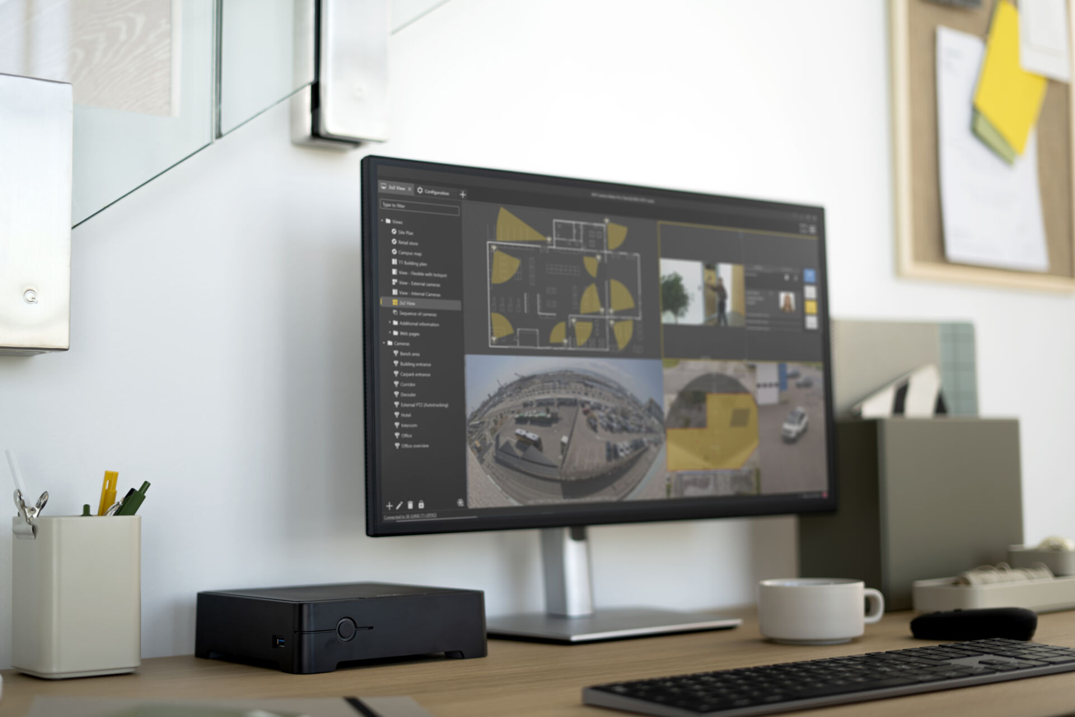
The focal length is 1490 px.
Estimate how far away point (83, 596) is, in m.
1.18
